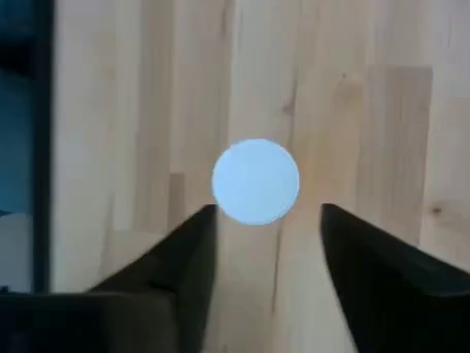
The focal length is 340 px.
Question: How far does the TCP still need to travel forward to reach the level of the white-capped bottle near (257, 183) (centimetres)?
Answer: 6.0

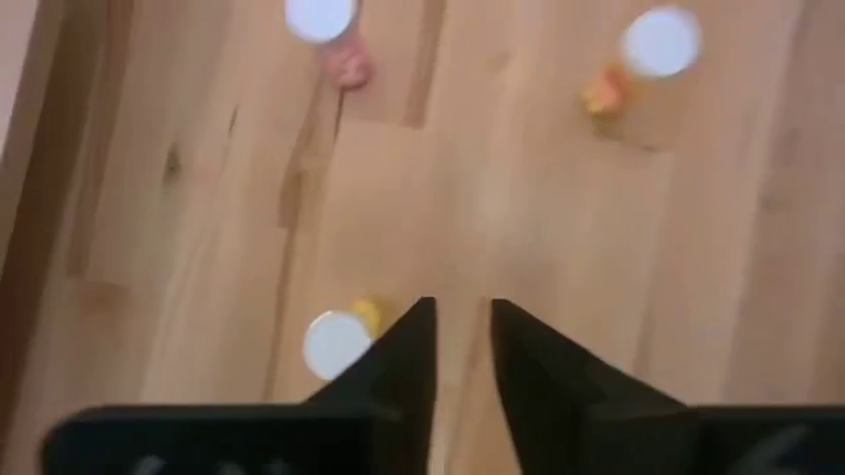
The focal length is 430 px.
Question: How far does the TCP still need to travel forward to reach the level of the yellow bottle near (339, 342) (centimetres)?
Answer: 4.4

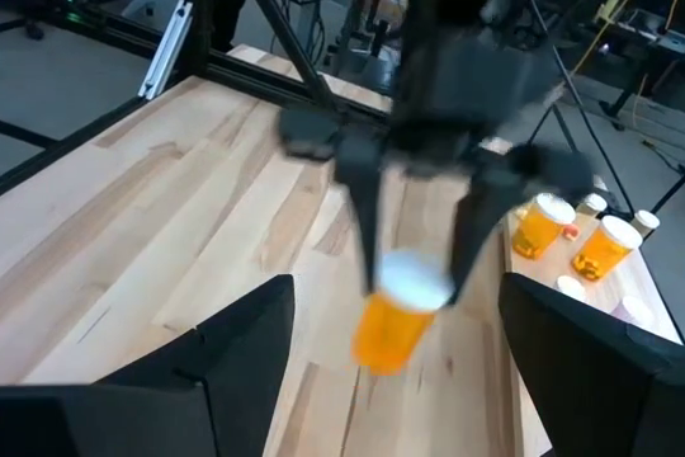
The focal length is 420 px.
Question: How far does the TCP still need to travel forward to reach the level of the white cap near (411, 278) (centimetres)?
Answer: 11.0

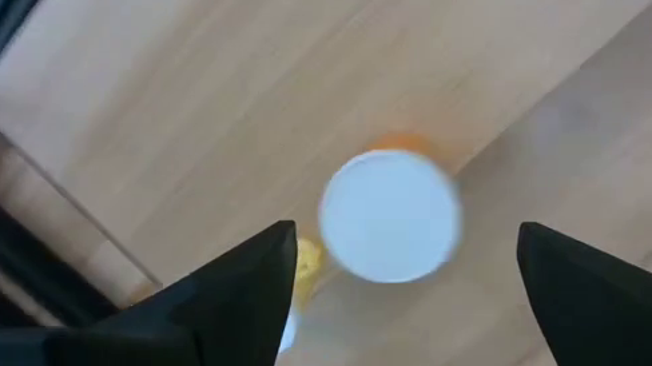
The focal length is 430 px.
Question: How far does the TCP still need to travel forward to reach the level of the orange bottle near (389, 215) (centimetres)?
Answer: 3.2

